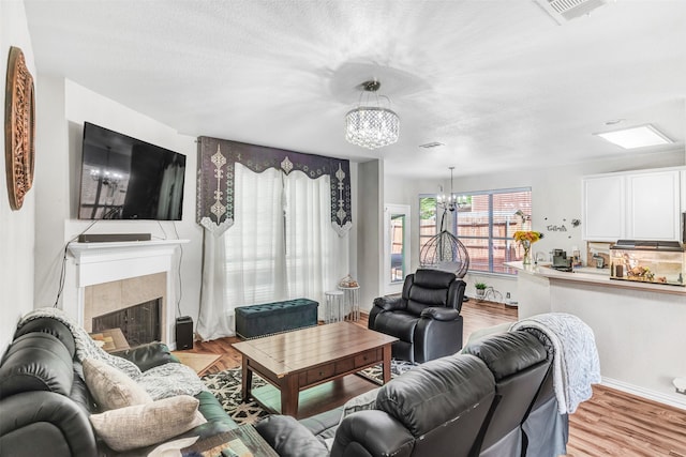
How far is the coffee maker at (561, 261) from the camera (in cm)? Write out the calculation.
Opposite edges: (561, 249), (561, 270)
True span ~ 26.2 cm
Span in the image = 270 - 249 = 21 px
Focal length ~ 340 px
Depth = focal length * true span / span in the image = 340 * 26.2 / 21 = 424.2 cm
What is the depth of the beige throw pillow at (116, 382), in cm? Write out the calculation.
Opposite edges: (84, 358), (132, 406)
True span ~ 30.3 cm
Span in the image = sqrt((132 - 84)**2 + (406 - 358)**2) = 68 px
Depth = focal length * true span / span in the image = 340 * 30.3 / 68 = 151.5 cm
